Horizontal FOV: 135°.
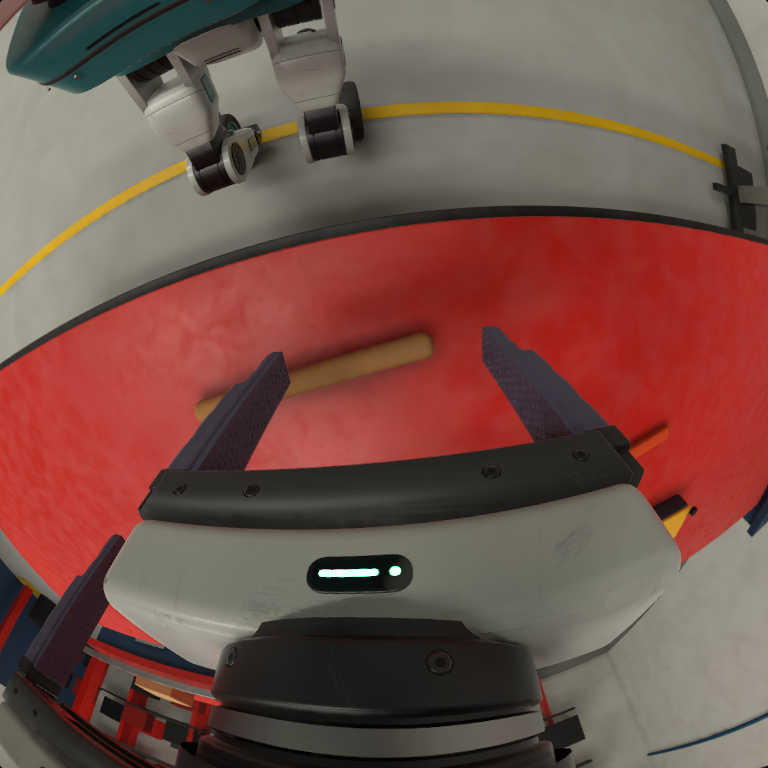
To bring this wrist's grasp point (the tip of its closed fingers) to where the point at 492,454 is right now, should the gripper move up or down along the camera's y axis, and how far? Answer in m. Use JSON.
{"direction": "down", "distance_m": 0.036}

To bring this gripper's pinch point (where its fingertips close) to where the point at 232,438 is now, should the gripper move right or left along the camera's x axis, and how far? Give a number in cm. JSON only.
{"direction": "left", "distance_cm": 6.5}

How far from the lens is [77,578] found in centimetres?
11.4

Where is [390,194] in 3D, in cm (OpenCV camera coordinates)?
(2.2, -62.8, 95.7)

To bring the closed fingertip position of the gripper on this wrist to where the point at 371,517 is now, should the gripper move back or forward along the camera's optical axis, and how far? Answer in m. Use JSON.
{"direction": "back", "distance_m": 0.144}

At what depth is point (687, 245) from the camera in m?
0.248

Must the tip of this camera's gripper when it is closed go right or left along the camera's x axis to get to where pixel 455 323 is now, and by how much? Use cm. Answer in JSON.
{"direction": "right", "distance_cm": 6.4}

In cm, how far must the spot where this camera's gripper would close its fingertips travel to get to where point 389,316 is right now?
7.9

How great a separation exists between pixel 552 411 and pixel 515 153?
121.9 centimetres

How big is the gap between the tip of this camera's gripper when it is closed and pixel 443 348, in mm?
100

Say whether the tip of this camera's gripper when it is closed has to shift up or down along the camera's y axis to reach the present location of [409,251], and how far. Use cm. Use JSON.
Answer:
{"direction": "up", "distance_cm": 9.1}

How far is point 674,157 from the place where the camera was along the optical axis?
83.6 centimetres

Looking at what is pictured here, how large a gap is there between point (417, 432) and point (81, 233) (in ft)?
5.293

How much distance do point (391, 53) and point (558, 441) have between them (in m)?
1.344

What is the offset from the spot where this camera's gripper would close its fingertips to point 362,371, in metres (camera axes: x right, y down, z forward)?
(-0.017, 0.008, 0.065)

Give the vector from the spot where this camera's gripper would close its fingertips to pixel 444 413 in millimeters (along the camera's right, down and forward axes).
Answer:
(60, 48, 109)

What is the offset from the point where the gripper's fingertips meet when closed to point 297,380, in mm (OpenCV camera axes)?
(-73, 15, 65)

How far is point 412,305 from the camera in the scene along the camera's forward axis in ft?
0.895

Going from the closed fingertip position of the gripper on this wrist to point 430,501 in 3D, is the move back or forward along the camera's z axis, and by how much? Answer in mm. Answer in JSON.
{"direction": "back", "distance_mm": 142}

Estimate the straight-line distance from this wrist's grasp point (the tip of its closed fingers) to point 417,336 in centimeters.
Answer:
7.1
